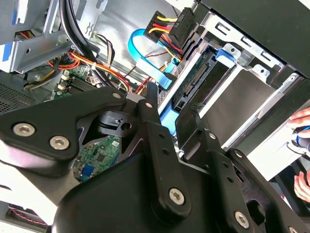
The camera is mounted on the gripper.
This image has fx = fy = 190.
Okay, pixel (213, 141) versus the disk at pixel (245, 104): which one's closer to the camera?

pixel (213, 141)

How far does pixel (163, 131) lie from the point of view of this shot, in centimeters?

~9.2cm

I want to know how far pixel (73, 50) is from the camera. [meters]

~0.296m

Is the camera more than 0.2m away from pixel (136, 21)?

yes

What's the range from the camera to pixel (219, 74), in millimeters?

~185mm

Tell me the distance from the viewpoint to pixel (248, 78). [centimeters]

~25.9cm

